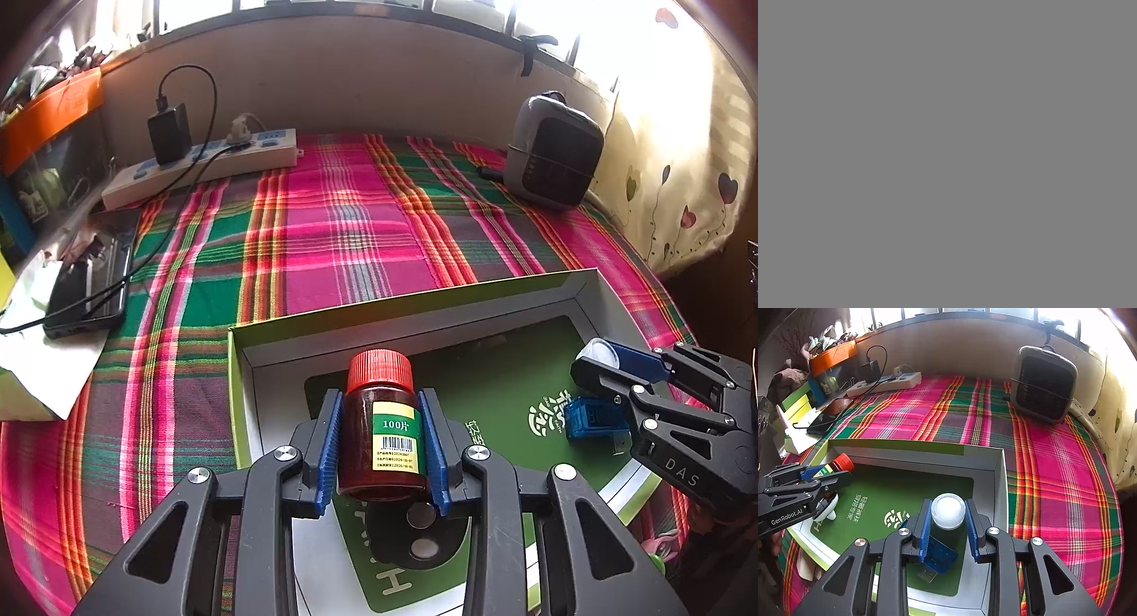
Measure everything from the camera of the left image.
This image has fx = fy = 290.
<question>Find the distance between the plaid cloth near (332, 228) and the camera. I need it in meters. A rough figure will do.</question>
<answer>0.21 meters</answer>
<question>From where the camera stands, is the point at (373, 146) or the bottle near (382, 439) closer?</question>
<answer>the bottle near (382, 439)</answer>
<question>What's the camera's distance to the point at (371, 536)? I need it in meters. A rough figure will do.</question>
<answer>0.09 meters</answer>
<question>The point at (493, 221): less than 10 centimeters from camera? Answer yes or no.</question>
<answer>no</answer>
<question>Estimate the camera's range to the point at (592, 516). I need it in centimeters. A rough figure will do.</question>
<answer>5 centimeters</answer>
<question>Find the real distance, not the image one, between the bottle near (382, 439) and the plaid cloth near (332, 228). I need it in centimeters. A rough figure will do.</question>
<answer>17 centimeters</answer>
